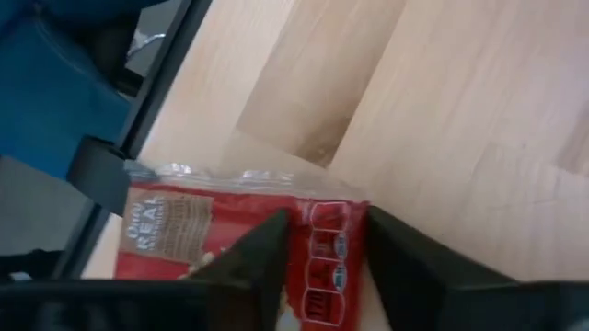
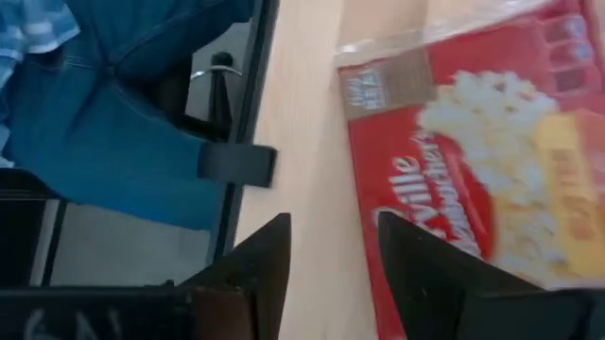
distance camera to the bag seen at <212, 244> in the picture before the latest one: 10 centimetres
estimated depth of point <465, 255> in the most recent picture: 7 centimetres
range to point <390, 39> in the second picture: 16 centimetres
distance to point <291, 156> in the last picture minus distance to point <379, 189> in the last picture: 3 centimetres
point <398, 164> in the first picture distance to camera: 10 centimetres
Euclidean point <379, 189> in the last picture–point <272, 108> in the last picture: 8 centimetres
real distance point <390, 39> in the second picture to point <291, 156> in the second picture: 8 centimetres
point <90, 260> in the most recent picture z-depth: 123 centimetres
